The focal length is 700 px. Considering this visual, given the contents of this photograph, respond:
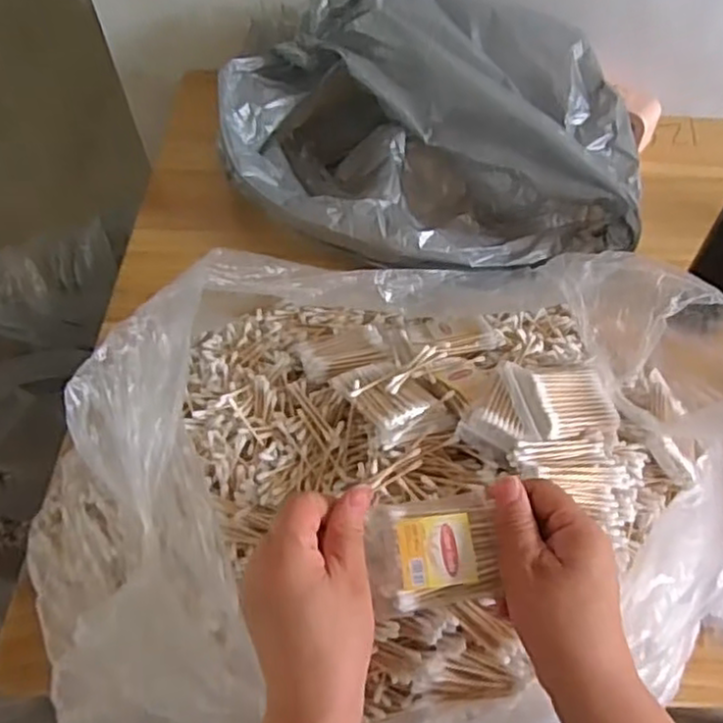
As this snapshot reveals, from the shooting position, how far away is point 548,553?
383mm

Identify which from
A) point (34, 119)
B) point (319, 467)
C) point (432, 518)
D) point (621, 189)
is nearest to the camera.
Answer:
point (432, 518)

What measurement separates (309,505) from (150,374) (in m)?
0.138

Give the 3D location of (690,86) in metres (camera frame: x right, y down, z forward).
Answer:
(0.442, -0.369, 0.905)

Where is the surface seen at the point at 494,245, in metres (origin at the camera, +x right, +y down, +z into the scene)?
(0.142, -0.122, 0.732)

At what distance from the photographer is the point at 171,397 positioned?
458mm

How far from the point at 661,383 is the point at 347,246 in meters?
0.338

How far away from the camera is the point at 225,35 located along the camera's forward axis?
3.051 feet

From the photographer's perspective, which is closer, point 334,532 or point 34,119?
point 334,532

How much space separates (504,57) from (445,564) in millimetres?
599

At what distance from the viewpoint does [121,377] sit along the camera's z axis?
0.440 m

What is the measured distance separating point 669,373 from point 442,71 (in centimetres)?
39.2

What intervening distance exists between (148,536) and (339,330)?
30.4cm

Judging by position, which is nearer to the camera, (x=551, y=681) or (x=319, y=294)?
(x=551, y=681)

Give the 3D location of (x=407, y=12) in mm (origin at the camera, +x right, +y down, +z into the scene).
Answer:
(50, -368, 733)

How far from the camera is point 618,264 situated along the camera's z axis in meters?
0.561

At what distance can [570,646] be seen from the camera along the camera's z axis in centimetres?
36.1

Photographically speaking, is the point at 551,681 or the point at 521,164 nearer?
the point at 551,681

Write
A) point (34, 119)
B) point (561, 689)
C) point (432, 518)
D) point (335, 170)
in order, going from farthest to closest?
point (34, 119) > point (335, 170) > point (432, 518) > point (561, 689)

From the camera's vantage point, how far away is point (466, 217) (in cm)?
77.4

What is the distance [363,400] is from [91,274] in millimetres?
787

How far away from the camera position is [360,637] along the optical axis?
37.2 cm

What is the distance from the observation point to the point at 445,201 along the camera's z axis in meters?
0.791
